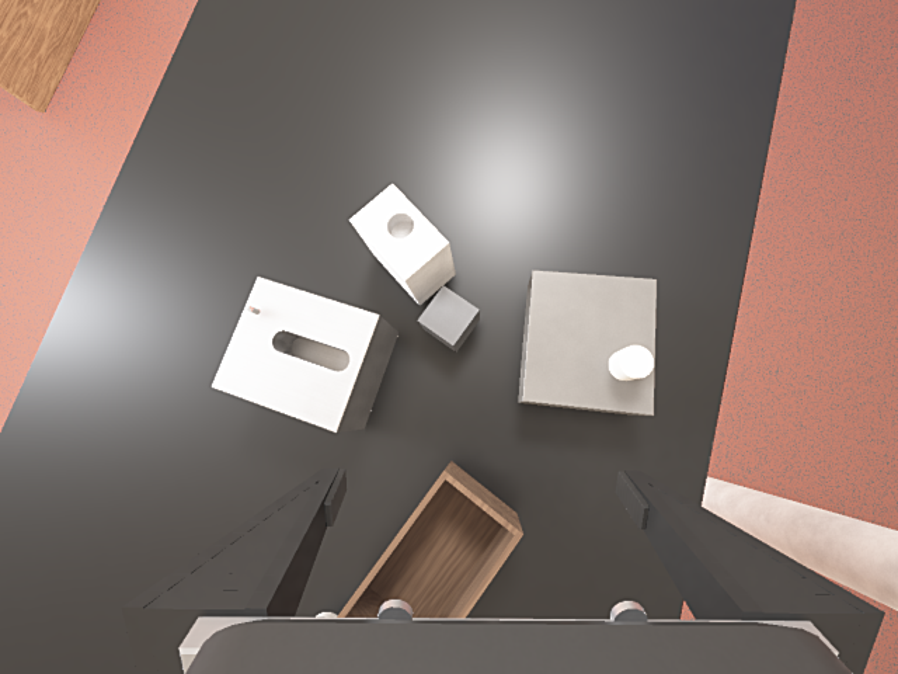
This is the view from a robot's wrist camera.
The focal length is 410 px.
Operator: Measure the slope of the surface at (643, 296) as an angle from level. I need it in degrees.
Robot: approx. 0°
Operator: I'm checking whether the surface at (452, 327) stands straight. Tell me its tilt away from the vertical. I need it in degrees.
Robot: approx. 89°
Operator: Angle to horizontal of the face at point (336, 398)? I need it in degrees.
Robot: approx. 0°
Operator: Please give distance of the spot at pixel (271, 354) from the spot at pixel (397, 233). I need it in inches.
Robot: approx. 5 inches
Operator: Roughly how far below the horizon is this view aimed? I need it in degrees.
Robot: approx. 78°
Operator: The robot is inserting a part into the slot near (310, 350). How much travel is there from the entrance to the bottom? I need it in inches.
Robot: approx. 1 inch
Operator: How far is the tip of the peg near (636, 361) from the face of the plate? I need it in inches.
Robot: approx. 1 inch
